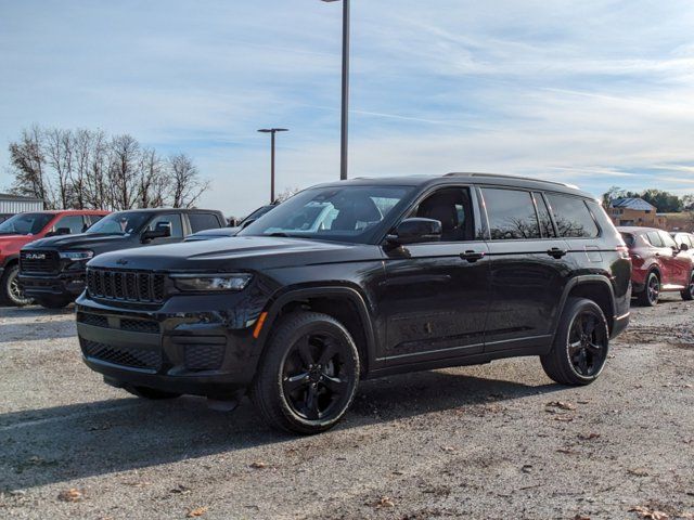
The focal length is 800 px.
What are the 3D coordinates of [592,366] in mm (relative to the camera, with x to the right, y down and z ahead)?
(2310, 1005, 7570)

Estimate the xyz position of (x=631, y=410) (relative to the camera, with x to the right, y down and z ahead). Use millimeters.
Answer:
(2273, 1199, 6426)

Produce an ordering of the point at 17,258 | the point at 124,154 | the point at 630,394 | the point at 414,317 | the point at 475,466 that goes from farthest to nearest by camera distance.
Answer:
the point at 124,154, the point at 17,258, the point at 630,394, the point at 414,317, the point at 475,466

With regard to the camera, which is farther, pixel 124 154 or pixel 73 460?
pixel 124 154

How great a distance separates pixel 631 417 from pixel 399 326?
1.97 metres

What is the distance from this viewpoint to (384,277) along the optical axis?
225 inches

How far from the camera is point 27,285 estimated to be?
13.3m

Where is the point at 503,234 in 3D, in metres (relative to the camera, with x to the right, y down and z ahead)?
(1.32, -0.21, 6.78)

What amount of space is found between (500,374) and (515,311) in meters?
1.52

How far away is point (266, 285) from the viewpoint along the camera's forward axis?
512 cm

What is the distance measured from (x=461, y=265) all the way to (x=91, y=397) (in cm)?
321

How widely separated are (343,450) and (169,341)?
1298mm

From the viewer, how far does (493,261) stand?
6504 millimetres

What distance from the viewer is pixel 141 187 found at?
54.0 meters

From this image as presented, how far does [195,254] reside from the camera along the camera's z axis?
206 inches

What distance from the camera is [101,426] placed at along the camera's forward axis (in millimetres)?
5680

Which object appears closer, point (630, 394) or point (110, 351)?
point (110, 351)

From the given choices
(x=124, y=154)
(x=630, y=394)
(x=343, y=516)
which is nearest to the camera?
(x=343, y=516)

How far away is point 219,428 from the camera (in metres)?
5.68

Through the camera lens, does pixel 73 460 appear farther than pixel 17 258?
No

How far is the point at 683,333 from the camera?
1154 cm

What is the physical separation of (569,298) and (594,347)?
59 centimetres

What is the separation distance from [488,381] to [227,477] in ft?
12.1
